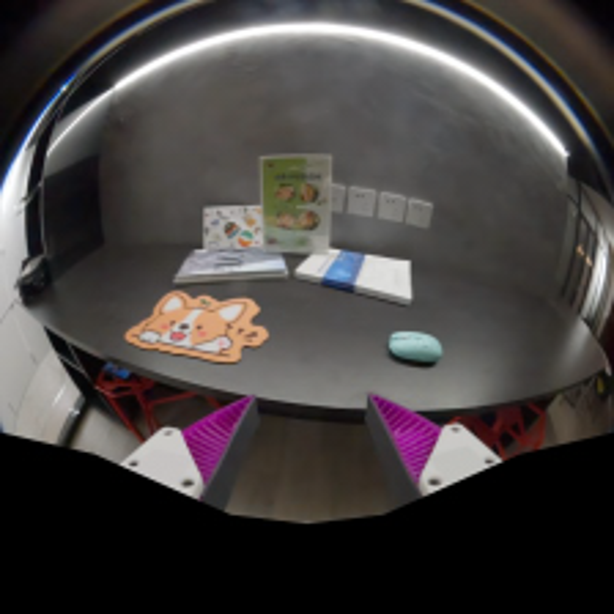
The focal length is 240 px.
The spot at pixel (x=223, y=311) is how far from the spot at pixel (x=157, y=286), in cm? 24.6 centimeters
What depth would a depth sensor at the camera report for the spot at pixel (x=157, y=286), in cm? 54.5 centimeters
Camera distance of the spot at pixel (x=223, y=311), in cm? 47.0 centimeters
